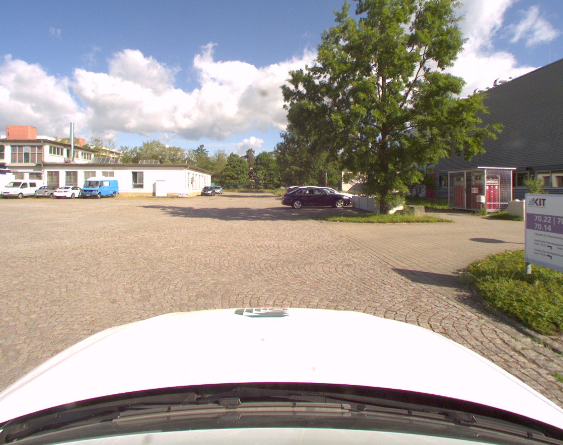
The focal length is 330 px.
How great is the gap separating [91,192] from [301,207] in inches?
984

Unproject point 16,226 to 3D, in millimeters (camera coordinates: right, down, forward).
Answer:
(-10259, 146, 11856)

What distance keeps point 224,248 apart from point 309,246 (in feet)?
7.02

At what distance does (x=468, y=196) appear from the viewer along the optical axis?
18254 millimetres

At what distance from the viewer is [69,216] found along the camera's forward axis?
51.1ft

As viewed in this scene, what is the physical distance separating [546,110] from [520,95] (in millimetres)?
2516

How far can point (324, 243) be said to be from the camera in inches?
348

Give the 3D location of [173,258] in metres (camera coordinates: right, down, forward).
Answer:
(-2.30, 0.75, 6.82)

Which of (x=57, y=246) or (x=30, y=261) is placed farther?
(x=57, y=246)

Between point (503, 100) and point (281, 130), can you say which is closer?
point (503, 100)

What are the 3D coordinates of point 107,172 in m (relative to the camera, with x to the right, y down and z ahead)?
(-22.84, -6.44, 40.28)

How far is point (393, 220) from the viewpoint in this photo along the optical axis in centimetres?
1340

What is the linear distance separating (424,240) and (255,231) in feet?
16.3

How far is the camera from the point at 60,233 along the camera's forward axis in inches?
397

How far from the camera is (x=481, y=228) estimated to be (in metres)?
11.6

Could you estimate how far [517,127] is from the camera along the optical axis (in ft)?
75.0

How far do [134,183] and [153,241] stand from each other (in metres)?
36.1

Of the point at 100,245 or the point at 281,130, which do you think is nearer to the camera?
the point at 100,245

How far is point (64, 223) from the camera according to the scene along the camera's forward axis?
1251 cm

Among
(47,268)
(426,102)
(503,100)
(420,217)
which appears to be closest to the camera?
(47,268)

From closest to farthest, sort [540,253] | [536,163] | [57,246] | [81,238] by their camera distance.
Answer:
[540,253] < [57,246] < [81,238] < [536,163]

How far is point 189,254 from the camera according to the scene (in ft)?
23.6

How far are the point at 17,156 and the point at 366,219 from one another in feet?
154
